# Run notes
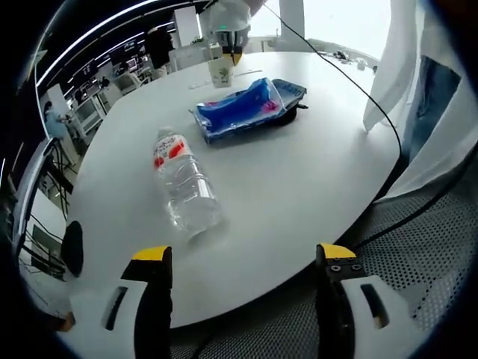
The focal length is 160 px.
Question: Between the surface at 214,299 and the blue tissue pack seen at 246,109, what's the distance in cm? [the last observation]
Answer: 26.3

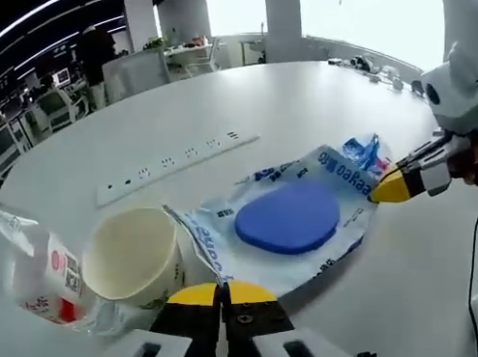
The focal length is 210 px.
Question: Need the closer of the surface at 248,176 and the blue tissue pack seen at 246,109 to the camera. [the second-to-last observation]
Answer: surface at 248,176

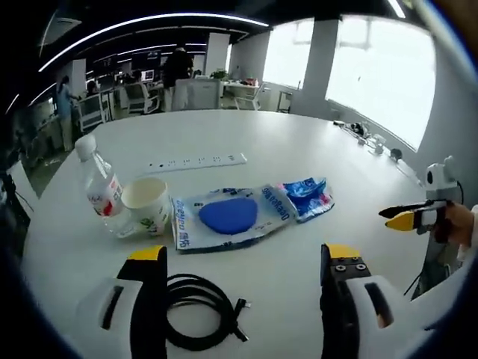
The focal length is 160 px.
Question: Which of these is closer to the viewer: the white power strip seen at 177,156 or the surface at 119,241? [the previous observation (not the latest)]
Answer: surface at 119,241

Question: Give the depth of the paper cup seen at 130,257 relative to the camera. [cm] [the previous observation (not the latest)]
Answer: 12.4

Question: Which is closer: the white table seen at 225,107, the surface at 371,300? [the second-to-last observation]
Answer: surface at 371,300

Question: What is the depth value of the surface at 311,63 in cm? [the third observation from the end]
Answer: 68.2

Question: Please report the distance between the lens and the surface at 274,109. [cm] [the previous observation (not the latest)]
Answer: 45.2

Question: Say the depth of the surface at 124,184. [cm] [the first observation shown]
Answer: 21.7

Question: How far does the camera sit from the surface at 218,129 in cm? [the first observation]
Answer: 23.8

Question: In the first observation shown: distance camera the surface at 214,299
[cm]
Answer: 11.4

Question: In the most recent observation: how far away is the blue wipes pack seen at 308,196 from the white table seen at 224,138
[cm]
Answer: 35.8

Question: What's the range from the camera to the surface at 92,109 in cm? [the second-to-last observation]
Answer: 206.3

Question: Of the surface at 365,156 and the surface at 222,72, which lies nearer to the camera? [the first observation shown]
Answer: surface at 365,156

